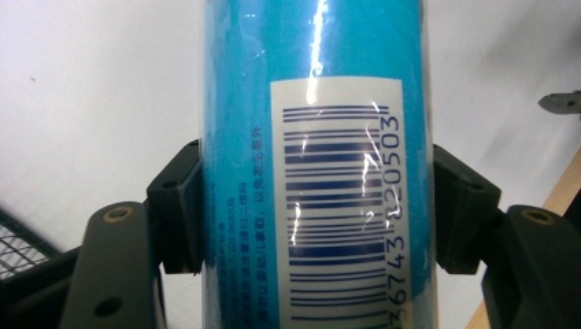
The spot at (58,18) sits 22.6 cm from the camera.
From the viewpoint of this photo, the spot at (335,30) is 6.2 cm away.
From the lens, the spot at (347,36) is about 6.2 cm away.
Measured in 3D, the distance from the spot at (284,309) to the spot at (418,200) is 3.8 cm.
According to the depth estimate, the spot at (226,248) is 6.8 cm from the camera.
